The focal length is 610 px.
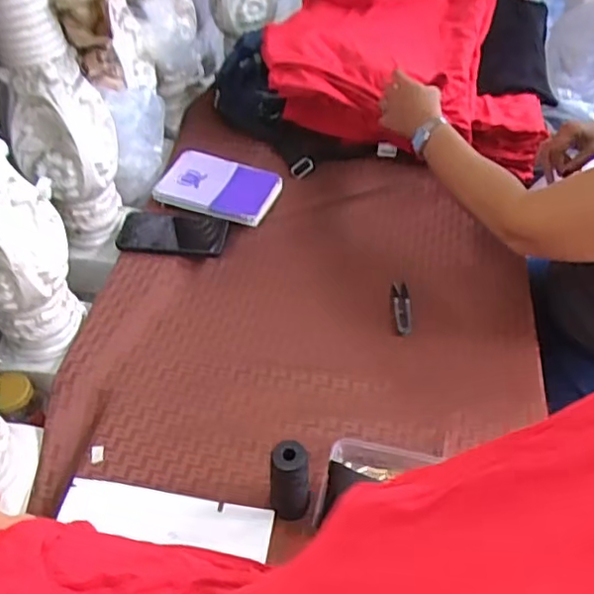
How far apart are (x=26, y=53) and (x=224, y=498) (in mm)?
579

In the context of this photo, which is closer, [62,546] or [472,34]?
[62,546]

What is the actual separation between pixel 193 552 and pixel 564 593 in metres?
0.333

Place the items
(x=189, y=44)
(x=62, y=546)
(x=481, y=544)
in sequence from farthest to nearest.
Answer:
1. (x=189, y=44)
2. (x=62, y=546)
3. (x=481, y=544)

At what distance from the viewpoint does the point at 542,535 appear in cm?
32.9

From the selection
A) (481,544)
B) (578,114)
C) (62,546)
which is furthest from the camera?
(578,114)

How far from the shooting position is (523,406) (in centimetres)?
77.4

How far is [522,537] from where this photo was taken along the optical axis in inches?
13.18

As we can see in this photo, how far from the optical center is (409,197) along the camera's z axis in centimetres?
101.0

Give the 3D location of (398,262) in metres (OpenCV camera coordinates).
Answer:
(0.155, -0.052, 0.939)

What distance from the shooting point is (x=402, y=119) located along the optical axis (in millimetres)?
993

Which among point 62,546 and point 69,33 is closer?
point 62,546

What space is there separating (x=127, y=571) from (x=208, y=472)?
7.70 inches

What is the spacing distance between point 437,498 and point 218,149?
0.910 metres

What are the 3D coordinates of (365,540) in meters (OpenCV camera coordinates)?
(0.042, 0.149, 0.376)

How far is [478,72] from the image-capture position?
1153mm

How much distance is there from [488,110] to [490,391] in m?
0.536

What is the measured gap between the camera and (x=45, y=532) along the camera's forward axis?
52.4cm

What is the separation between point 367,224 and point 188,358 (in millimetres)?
365

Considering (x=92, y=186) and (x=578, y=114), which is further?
(x=578, y=114)

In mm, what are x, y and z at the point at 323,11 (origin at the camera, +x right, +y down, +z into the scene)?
(47, -511, 1097)

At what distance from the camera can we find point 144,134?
0.961 meters

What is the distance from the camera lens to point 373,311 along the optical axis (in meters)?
0.867
